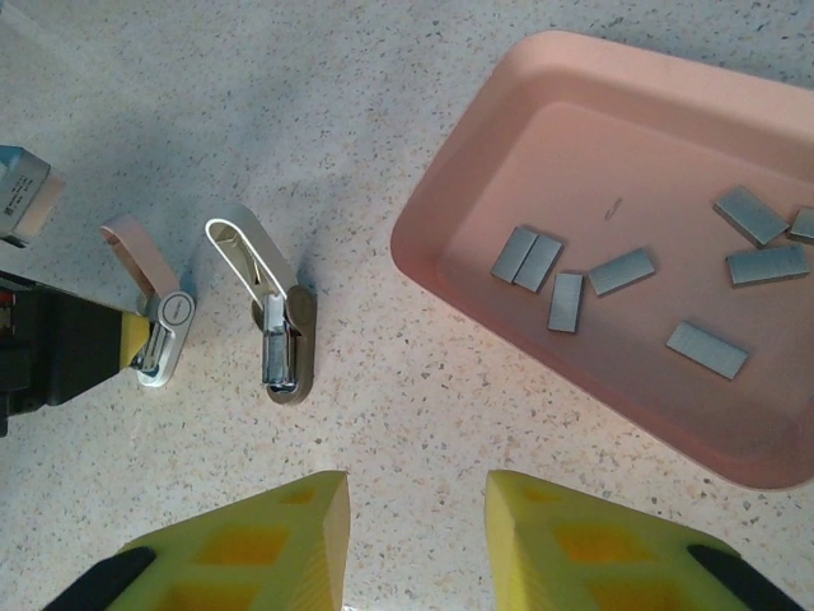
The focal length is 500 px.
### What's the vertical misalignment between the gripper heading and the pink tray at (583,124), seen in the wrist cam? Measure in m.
0.046 m up.

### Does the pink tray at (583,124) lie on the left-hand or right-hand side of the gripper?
Right.

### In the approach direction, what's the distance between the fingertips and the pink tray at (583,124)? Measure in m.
~0.197 m.

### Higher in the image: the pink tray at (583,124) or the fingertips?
The pink tray at (583,124).

